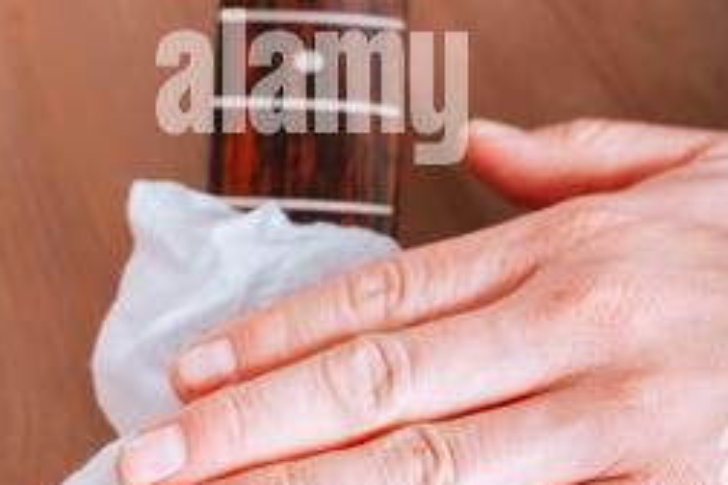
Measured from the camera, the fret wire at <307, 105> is 63.6cm away.
